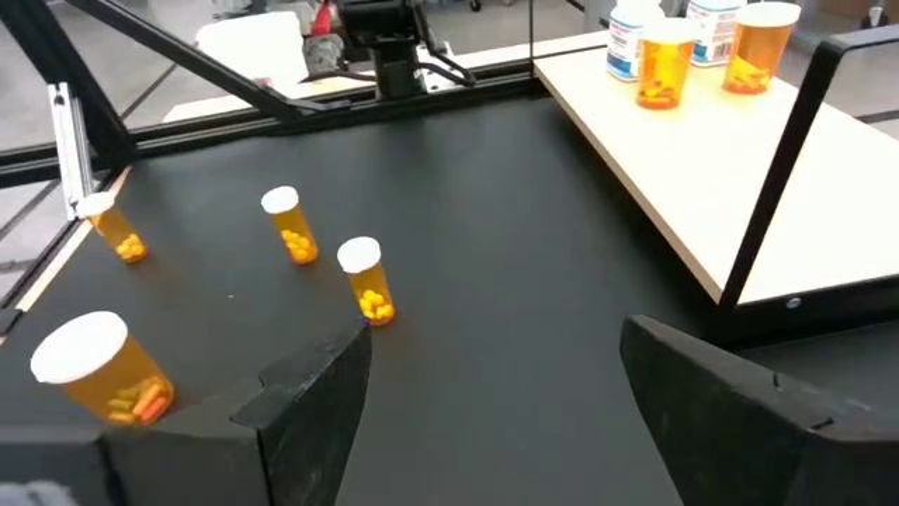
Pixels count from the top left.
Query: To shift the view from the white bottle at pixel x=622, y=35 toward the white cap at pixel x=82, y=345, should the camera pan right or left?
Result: left
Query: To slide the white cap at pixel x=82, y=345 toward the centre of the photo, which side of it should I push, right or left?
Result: left
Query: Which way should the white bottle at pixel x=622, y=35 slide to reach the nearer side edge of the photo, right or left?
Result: right
